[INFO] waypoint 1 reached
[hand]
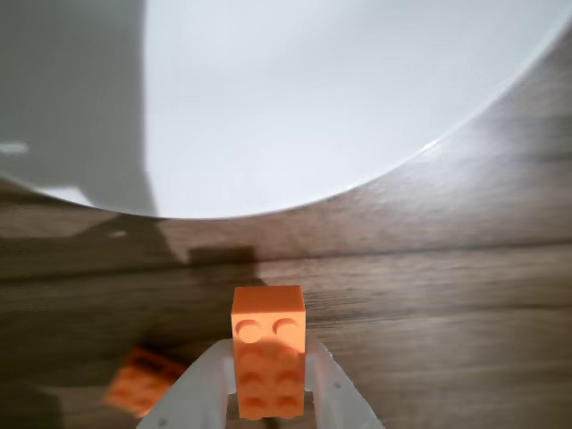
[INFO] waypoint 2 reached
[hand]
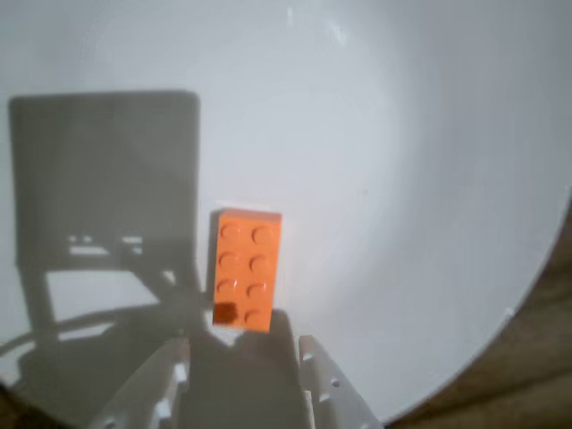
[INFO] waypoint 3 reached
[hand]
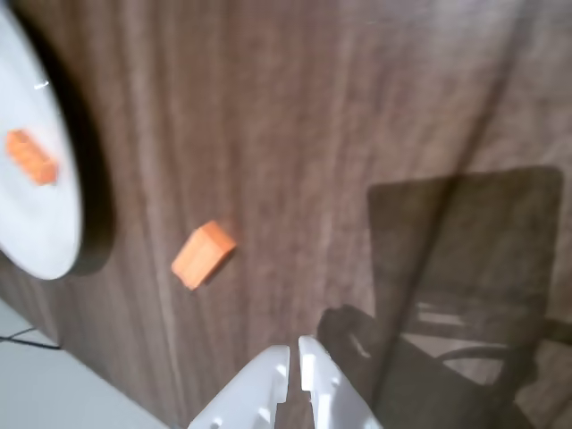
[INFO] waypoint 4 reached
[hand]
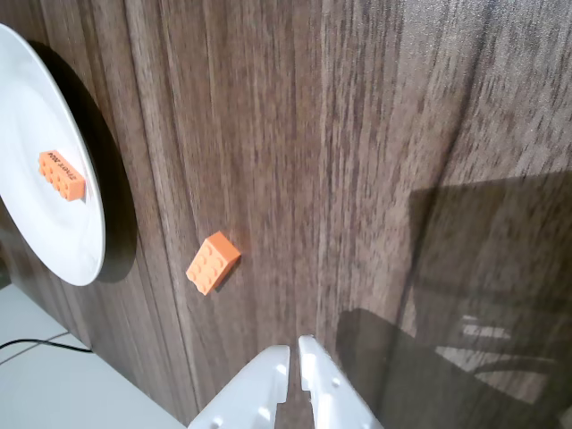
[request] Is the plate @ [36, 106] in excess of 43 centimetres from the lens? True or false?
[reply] False
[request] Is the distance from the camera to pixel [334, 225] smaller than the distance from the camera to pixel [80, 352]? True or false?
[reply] True
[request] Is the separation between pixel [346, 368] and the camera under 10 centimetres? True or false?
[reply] False
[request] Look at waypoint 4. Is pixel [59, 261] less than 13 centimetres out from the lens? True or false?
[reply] False
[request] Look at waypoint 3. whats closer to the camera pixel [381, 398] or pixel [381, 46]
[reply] Pixel [381, 46]
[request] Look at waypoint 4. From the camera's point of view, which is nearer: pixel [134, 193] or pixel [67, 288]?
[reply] Pixel [134, 193]
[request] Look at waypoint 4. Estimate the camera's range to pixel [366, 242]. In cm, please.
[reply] 11.7 centimetres
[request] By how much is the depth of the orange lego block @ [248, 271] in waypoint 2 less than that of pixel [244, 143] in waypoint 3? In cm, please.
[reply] 2.5 centimetres
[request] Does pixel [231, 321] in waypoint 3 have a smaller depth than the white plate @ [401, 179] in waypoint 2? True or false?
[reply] False
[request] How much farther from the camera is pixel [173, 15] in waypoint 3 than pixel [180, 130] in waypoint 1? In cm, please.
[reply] 4.0 centimetres
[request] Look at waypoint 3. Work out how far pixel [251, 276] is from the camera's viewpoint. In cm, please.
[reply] 15.3 centimetres
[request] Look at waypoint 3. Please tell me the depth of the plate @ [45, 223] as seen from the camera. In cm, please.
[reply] 23.2 centimetres
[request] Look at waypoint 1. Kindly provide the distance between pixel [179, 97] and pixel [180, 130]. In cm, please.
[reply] 1.0 centimetres
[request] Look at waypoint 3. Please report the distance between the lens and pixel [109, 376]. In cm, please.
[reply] 31.1 centimetres
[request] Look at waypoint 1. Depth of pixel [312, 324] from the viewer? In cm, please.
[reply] 11.7 centimetres
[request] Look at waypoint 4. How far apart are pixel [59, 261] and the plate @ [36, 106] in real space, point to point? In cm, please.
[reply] 12.8 centimetres
